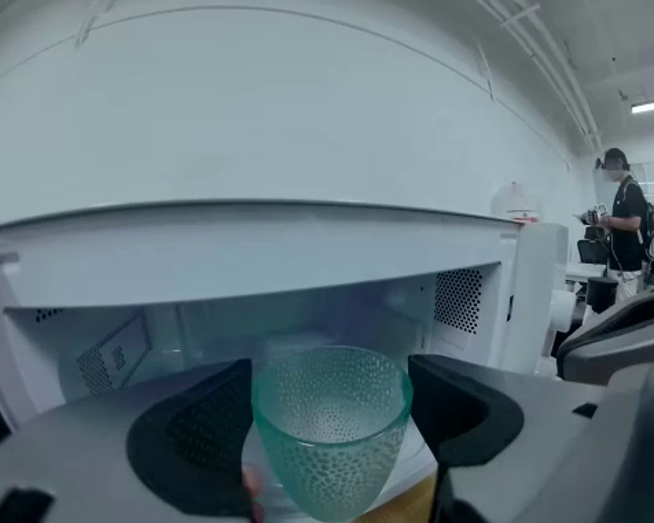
**Question:** I want the one farther from the camera, the surface at (300,88) or the surface at (263,251).
**Answer:** the surface at (300,88)

**Question:** Please report the distance between the lens and the white microwave @ (260,268).
**Answer:** 0.063 m

**Question:** Check whether the distance from the camera to the surface at (404,265) is below 0.1 m. (yes/no)
**Answer:** yes

**Question:** For this image, is the camera closer to the surface at (384,210) or not, when compared with the surface at (500,288)? (yes/no)
**Answer:** yes

**Question:** The surface at (329,271) — depth?
**Answer:** 0.072 m

**Question:** Depth reading at the surface at (437,227)?
**Answer:** 0.091 m

